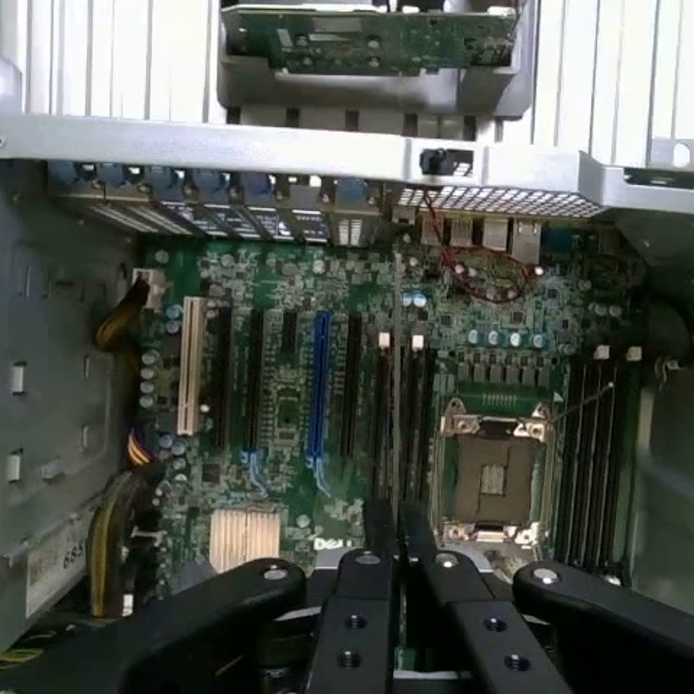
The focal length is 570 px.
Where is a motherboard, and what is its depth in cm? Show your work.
Position in the image: (317, 379)
Endpoints: (137, 408), (628, 396)
Span in the image = sqrt((628 - 137)**2 + (408 - 396)**2) = 491 px
True span ~ 31.6 cm
Distance from the camera = focal length * true span / span in the image = 570 * 31.6 / 491 = 36.7 cm
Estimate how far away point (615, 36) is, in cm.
37.9
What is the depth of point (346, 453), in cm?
36.5
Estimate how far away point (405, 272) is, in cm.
36.3
